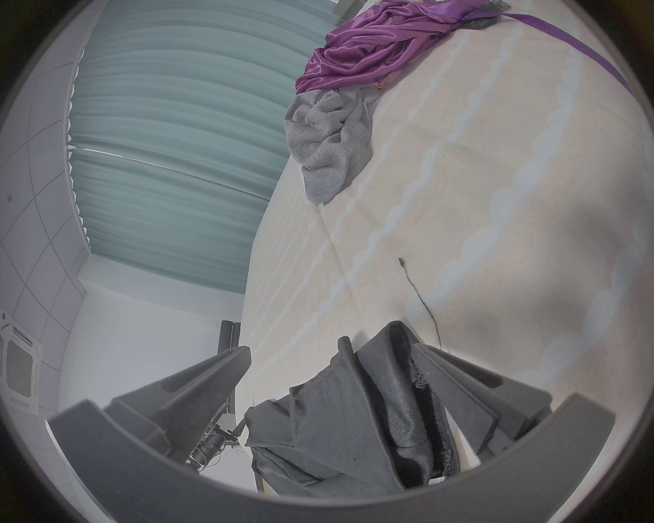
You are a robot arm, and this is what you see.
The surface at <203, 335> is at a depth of 1959mm.
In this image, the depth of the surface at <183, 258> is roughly 1843mm.
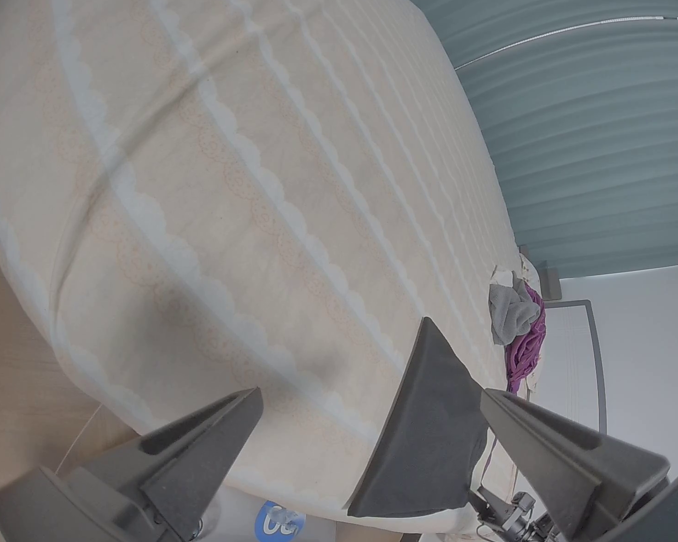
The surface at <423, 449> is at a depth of 219mm.
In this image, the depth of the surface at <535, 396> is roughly 934mm.
